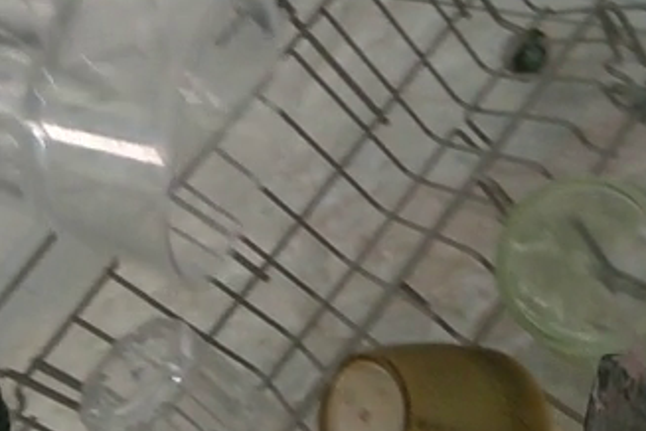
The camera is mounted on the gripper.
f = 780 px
sideways alignment to the pale green cup at [631, 275] - right: 10.7 centimetres
remaining stroke from fingertips to the pale green cup at [631, 275] - 12.8 centimetres
lateral and vertical gripper move to the amber cup at [441, 428] - right: 5.8 centimetres / down: 16.5 centimetres
